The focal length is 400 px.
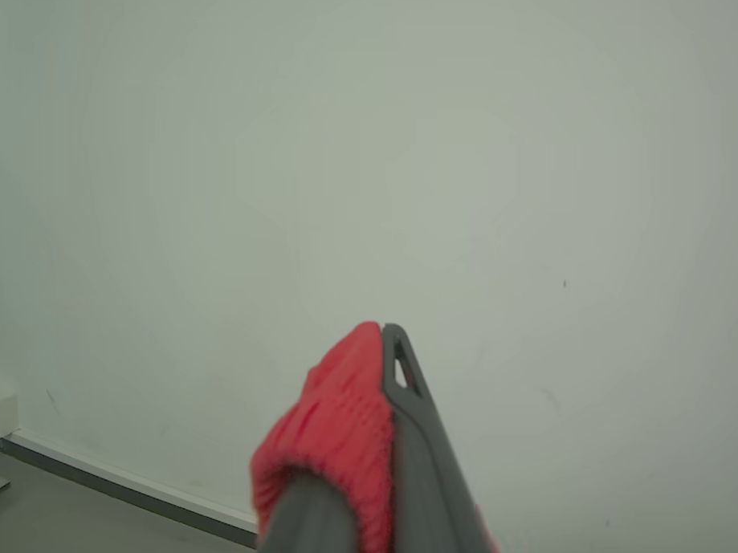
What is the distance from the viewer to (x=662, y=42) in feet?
1.437

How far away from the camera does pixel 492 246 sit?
1.695 ft

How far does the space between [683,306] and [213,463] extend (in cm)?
77.5

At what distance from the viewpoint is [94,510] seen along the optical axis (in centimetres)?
72.6

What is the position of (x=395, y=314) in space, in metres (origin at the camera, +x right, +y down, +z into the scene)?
(0.037, 0.055, 0.562)

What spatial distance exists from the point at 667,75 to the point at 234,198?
57.8 centimetres

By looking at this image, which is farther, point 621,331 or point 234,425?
point 234,425

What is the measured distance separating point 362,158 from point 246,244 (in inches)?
8.62

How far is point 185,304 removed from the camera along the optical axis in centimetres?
65.6

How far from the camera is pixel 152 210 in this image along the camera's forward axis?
0.647 meters

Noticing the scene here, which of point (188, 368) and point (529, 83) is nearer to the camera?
point (529, 83)

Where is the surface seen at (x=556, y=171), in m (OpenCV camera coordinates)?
(0.231, -0.130, 0.484)

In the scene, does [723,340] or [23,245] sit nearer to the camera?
[723,340]

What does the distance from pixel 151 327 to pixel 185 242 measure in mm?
170

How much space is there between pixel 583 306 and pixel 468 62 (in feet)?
1.111

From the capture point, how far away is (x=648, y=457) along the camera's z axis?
49.4cm

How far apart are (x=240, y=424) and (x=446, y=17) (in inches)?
26.59

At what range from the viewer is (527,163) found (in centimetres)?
49.2

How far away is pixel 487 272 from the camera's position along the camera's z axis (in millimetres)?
522

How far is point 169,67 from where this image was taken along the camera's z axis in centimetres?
60.3

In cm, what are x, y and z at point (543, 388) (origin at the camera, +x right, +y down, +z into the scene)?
(24.0, 15.5, 52.1)
